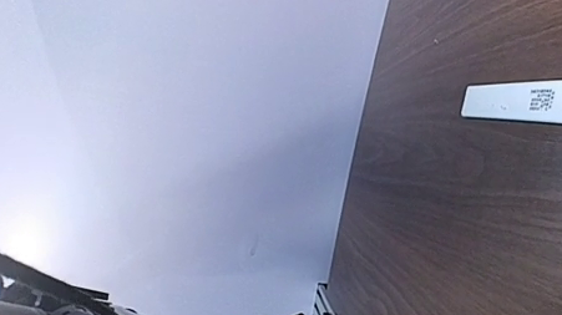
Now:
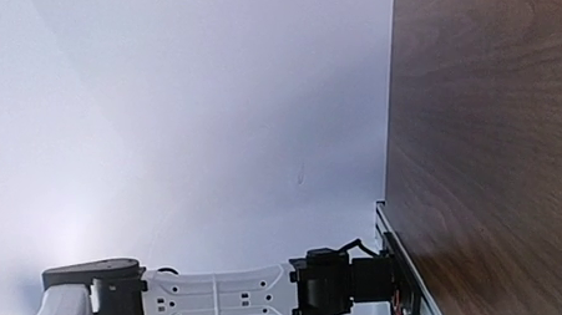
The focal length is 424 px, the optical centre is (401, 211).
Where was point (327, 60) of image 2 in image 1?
[295, 148]
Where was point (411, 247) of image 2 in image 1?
out of view
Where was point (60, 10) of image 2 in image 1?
[61, 39]
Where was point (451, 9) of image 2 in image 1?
[418, 136]
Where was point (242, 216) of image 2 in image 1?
[194, 275]
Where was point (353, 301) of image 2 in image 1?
out of view
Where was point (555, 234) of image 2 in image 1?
out of view
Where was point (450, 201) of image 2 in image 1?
[393, 296]
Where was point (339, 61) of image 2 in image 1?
[306, 151]
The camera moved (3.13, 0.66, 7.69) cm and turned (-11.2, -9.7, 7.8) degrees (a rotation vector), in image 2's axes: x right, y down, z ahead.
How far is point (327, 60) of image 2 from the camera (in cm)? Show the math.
Match in image 1: (295, 148)
Lens distortion: too large to triangulate
Estimated depth: about 65.9 cm
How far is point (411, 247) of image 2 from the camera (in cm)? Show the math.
Match in image 1: out of view, so can't triangulate
Estimated depth: about 53.2 cm
